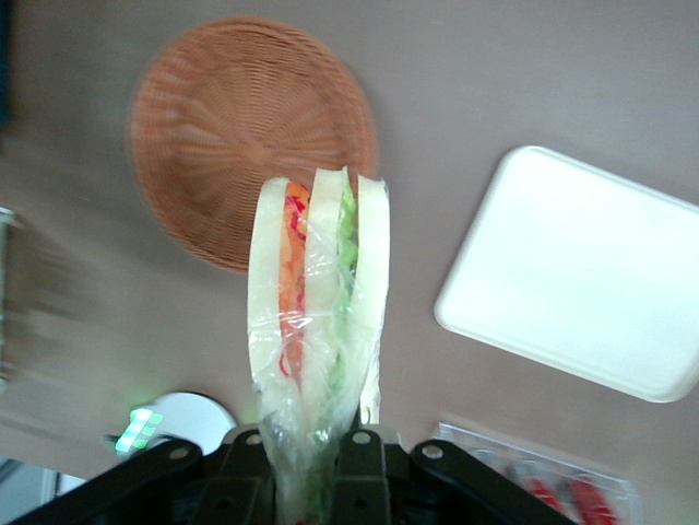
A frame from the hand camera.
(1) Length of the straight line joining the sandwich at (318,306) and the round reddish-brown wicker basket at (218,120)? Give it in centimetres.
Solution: The segment joining the sandwich at (318,306) and the round reddish-brown wicker basket at (218,120) has a length of 47.5cm.
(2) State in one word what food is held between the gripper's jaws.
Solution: Sandwich
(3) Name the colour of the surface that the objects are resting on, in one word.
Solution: Grey
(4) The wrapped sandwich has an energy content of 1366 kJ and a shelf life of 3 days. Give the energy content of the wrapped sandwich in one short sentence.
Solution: The wrapped sandwich has an energy content of 1366 kJ.
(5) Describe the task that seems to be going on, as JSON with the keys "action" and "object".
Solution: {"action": "holding", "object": "wrapped sandwich"}
